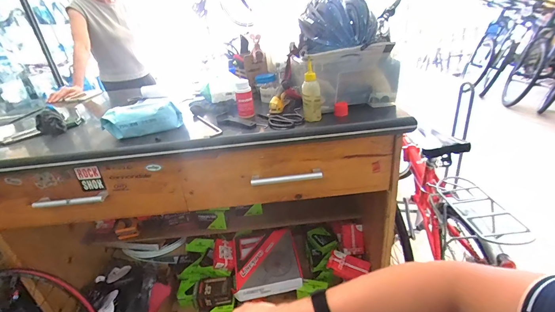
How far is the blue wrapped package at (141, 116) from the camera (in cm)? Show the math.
Opposite edges: (101, 127), (180, 110)
Real size ≈ 20.8 cm
Apparent size = sqrt((180 - 101)^2 + (127 - 110)^2) = 81 px
Focal length ≈ 280 px
Distance = focal length * real size / apparent size = 280 * 20.8 / 81 = 71.9 cm
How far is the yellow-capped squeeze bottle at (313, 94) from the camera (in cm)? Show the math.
Opposite edges: (308, 59), (315, 122)
Real size ≈ 14.8 cm
Apparent size = sqrt((315 - 308)^2 + (122 - 59)^2) = 63 px
Distance = focal length * real size / apparent size = 280 * 14.8 / 63 = 65.8 cm
